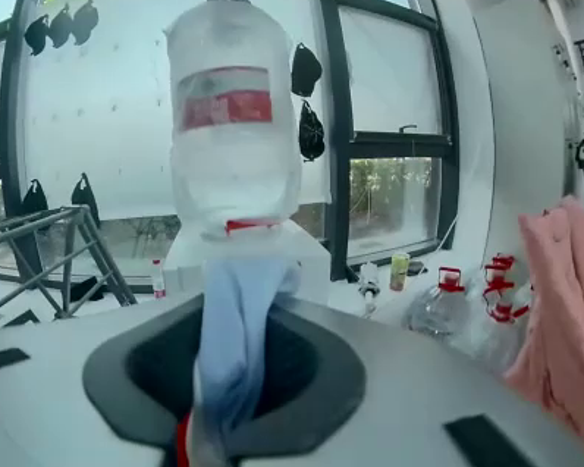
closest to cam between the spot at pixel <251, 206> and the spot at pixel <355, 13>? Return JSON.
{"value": "spot at pixel <251, 206>"}

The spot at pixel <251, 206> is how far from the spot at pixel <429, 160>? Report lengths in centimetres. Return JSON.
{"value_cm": 147.0}

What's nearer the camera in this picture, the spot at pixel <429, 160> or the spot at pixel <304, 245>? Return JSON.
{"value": "spot at pixel <304, 245>"}

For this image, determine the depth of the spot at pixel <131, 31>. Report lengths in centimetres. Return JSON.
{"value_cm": 57.5}

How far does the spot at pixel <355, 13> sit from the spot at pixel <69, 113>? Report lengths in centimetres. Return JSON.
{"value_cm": 160.4}

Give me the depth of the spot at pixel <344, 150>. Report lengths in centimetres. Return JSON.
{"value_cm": 103.4}

